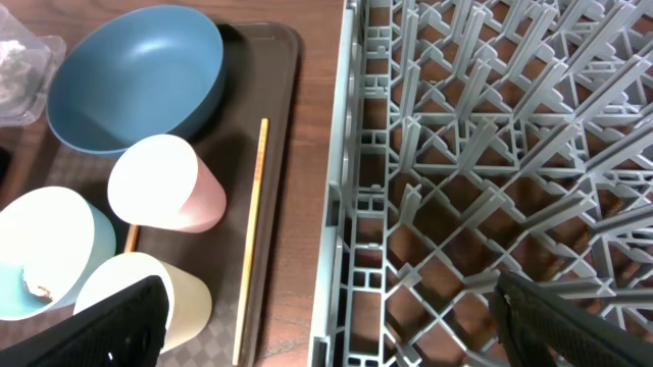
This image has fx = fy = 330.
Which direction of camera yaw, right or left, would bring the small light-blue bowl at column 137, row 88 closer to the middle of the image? left
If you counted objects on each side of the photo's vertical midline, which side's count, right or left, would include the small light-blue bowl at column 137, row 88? left
